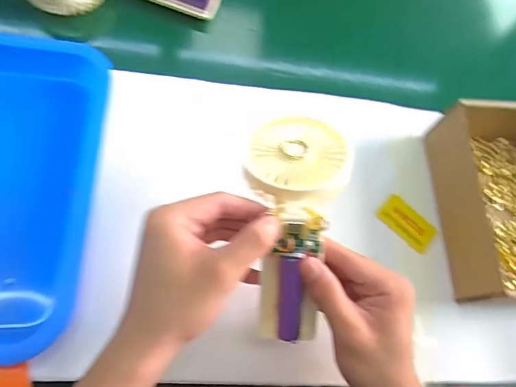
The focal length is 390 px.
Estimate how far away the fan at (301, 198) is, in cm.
30.9
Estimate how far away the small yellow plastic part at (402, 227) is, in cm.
43.4
